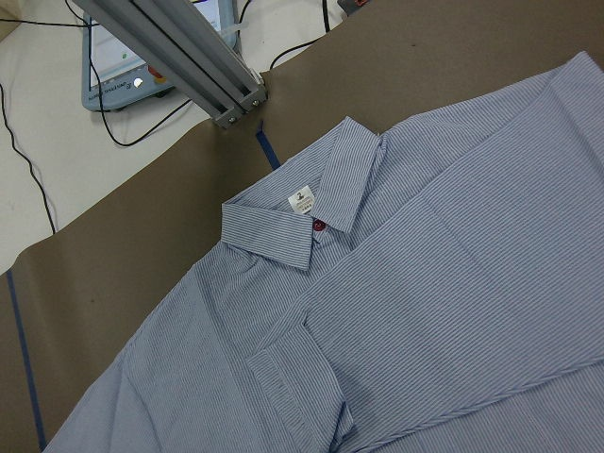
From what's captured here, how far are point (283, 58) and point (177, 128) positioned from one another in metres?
0.198

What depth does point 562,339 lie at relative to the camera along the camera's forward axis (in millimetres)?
329

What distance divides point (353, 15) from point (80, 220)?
41.9 centimetres

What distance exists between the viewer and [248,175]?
0.484 metres

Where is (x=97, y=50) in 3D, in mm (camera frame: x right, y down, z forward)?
(-355, -301, 752)

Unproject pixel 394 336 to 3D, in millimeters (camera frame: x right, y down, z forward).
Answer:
(80, 97, 379)

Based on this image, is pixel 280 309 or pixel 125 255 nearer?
pixel 280 309

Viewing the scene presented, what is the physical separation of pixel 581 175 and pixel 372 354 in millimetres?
228

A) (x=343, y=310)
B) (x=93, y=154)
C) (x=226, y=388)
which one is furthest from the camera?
(x=93, y=154)

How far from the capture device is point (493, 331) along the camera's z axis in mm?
349

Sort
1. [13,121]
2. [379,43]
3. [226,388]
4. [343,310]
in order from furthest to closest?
1. [13,121]
2. [379,43]
3. [226,388]
4. [343,310]

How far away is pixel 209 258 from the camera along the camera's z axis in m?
0.473

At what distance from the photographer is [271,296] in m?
0.439

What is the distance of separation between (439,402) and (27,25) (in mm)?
1049

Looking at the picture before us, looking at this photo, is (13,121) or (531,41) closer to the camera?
(531,41)

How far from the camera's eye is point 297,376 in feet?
1.321

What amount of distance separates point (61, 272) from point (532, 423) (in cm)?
53.9

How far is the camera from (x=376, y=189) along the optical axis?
42.1 centimetres

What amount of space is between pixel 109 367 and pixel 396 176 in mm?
377

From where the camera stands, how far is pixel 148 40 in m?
0.368

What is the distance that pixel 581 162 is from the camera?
13.96 inches

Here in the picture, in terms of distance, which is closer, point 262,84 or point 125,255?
point 262,84

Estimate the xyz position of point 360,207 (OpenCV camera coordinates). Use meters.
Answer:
(0.054, -0.017, 0.419)
